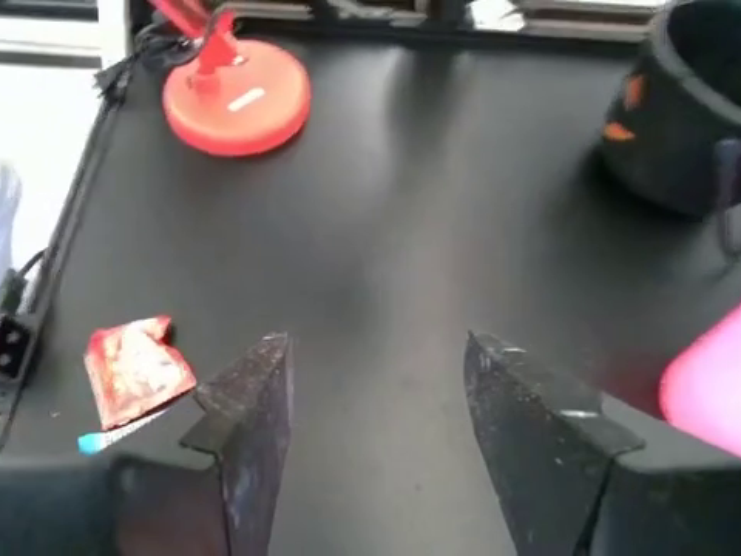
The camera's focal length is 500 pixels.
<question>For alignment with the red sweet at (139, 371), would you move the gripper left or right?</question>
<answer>Left</answer>
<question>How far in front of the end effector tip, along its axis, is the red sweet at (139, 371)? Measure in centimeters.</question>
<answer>Roughly 23.3 centimeters</answer>
